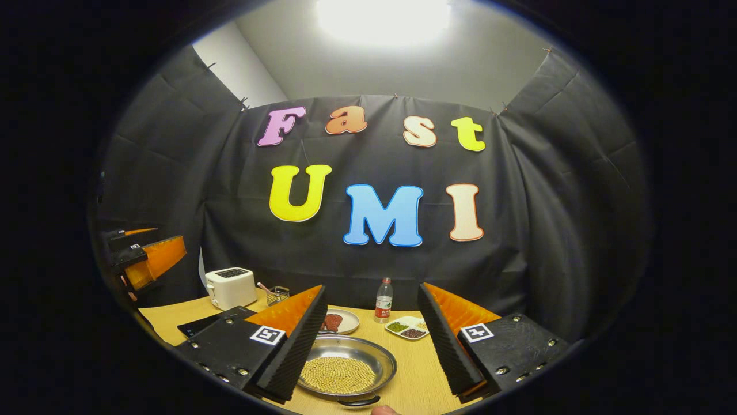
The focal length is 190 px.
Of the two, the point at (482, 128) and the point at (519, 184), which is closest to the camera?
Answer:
the point at (519, 184)
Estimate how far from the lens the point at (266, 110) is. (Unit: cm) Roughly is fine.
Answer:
approximately 93 centimetres
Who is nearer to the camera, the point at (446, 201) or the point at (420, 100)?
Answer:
the point at (446, 201)
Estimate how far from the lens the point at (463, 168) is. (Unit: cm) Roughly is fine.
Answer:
approximately 81 centimetres
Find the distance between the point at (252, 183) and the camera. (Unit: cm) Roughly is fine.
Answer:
approximately 88 centimetres
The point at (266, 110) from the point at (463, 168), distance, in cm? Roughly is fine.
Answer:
approximately 130 centimetres
